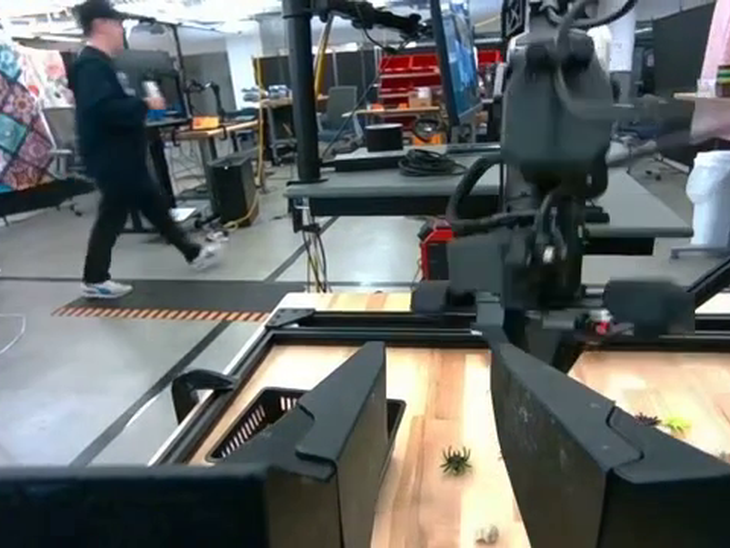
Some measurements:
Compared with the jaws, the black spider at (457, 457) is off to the right.
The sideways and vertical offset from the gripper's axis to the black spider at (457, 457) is 4.8 cm to the right and 26.5 cm down.
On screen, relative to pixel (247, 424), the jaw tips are higher.
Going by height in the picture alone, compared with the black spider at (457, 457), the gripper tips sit higher.
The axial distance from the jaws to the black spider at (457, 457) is 28.7 cm.
